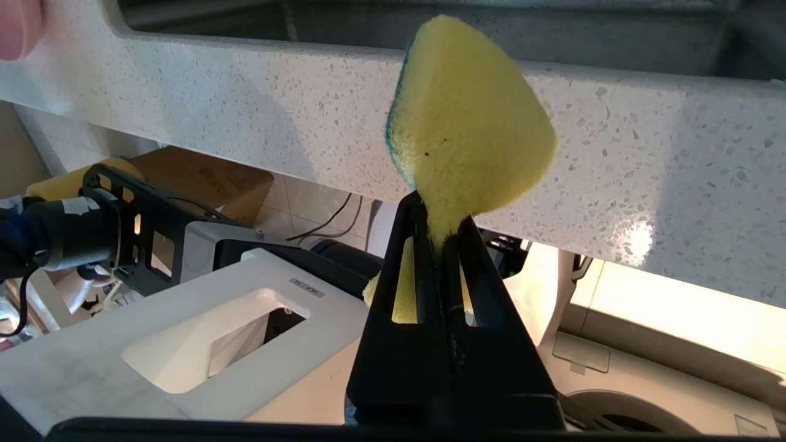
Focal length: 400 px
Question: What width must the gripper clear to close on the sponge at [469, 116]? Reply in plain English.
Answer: In reality, the sponge at [469, 116] is 2.1 in wide.

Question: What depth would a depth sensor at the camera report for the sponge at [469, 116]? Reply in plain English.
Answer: The sponge at [469, 116] lies at roughly 5.0 in from the camera.

